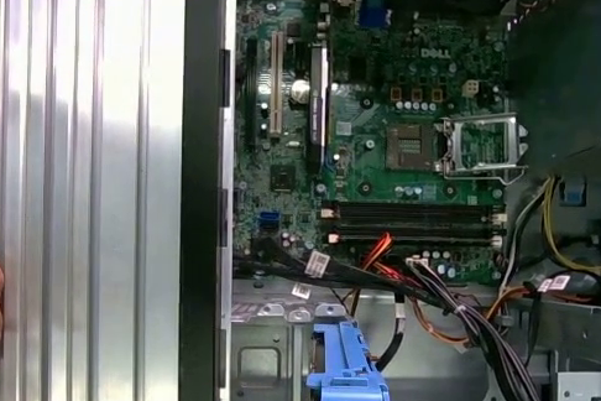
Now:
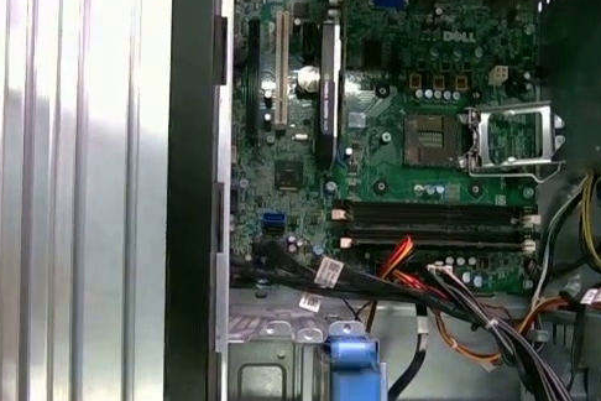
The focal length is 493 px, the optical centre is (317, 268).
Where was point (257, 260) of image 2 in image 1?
[255, 254]
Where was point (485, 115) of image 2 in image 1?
[458, 124]
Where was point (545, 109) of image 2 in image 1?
[511, 119]
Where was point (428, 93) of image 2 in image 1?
[407, 104]
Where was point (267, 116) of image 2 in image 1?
[263, 126]
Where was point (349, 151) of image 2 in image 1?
[336, 157]
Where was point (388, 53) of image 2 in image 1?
[372, 68]
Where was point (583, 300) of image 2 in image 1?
[539, 288]
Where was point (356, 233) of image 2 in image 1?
[343, 230]
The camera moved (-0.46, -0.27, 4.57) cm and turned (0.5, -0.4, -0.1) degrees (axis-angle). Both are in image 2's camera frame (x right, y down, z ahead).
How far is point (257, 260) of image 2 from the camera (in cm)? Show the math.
In image 1: (255, 254)
Lens distortion: small
Corrected for the turn = (255, 254) rotated by (-0.5, 0.4, 0.1) degrees = (259, 258)
Shift in x = 259 − 257 = 2 px, too small to triangulate
Depth by eye ≈ 34.7 cm
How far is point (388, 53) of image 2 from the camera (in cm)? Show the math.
In image 1: (372, 68)
Lens distortion: small
Corrected for the turn = (372, 68) rotated by (-0.5, 0.4, 0.1) degrees = (376, 73)
Shift in y = 73 − 53 = 20 px
Pixels from centre = 73 − 268 = -195 px
Depth = (focal length × move down − pixels from centre × move ahead) ÷ shift = (493 × (-0.27) − (-195) × 4.57) ÷ 20 = (-133.11 − (-891.15)) ÷ 20 = 758.04 ÷ 20 = 37.9 cm
